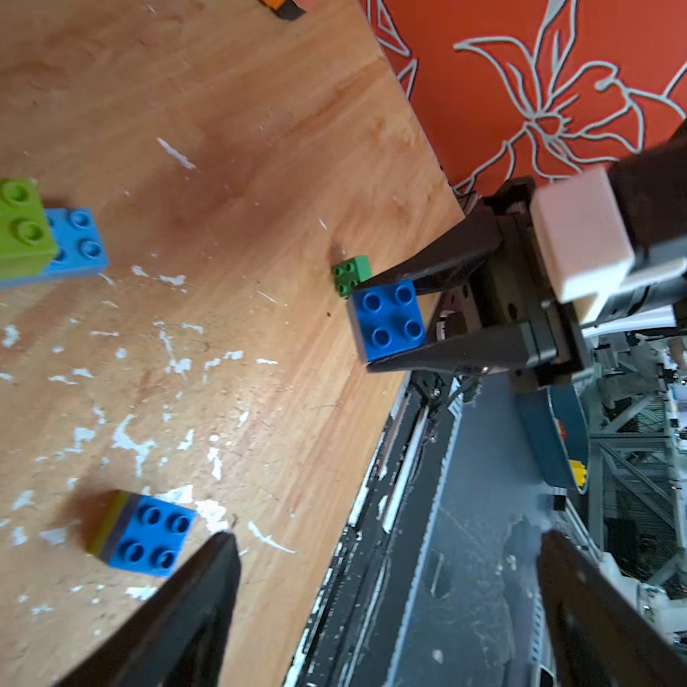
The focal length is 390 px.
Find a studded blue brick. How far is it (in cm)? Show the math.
Position in the image: (385, 311)
Opposite edges: (379, 286), (395, 353)
Size in the image = sqrt((395 - 379)^2 + (353 - 286)^2) = 69 px
True size ≈ 3.3 cm
Distance = focal length * true size / size in the image = 390 * 3.3 / 69 = 18.7 cm
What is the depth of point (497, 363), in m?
0.202
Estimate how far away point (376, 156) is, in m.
0.480
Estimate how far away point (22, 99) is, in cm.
21.7
